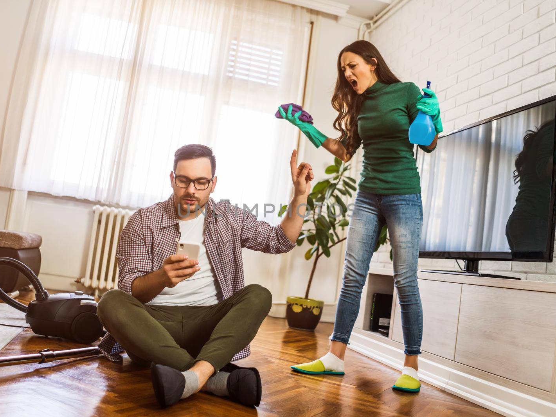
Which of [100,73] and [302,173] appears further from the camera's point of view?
[100,73]

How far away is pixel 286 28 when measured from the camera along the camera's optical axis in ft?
13.2

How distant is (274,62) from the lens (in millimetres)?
3989

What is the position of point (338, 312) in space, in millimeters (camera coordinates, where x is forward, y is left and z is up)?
(1900, -245, -421)

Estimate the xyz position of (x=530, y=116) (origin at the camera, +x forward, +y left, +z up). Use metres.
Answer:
(1.94, -1.04, 0.38)

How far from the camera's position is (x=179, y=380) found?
1130mm

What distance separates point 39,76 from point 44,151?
58 centimetres

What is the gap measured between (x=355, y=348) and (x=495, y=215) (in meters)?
1.14

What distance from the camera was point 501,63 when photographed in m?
2.53

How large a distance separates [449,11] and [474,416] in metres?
2.57

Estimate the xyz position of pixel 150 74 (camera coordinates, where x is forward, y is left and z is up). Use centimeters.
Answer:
(373, 103, 108)

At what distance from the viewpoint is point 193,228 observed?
5.28 ft

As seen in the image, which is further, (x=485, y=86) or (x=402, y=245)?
(x=485, y=86)

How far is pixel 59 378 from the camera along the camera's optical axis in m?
1.33

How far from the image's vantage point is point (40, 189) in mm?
3478

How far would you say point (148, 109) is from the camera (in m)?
3.69

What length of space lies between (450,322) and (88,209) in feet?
9.07

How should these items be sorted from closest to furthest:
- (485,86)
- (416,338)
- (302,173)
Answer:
(302,173) < (416,338) < (485,86)

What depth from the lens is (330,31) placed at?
420 cm

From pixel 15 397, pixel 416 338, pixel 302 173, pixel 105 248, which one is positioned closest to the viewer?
pixel 15 397

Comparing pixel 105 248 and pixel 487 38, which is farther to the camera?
pixel 105 248

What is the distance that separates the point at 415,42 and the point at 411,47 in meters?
0.06

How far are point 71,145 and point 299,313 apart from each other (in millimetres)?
2137
